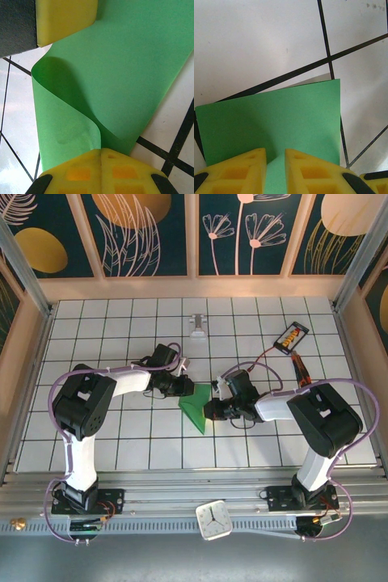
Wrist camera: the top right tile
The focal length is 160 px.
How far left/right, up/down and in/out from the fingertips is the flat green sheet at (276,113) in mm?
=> right by 1, up by 23 and forward by 11
